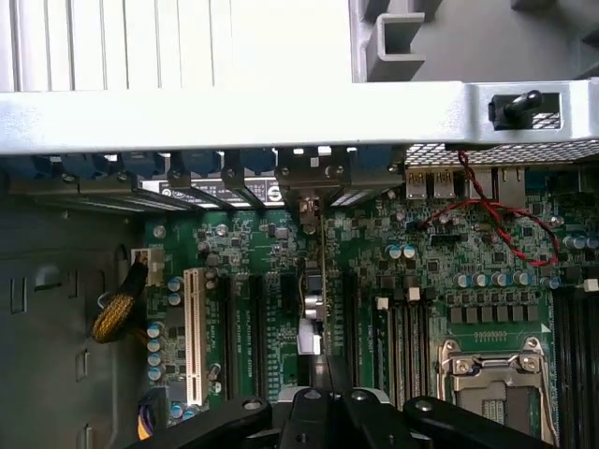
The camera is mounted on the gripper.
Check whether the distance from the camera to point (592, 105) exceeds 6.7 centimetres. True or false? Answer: true
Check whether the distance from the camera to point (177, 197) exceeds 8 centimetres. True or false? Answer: true
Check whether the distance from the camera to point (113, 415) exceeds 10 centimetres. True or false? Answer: true
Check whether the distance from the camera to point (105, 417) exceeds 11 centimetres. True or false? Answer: true
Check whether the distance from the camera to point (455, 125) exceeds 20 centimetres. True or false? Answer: false
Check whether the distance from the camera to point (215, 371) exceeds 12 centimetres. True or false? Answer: true
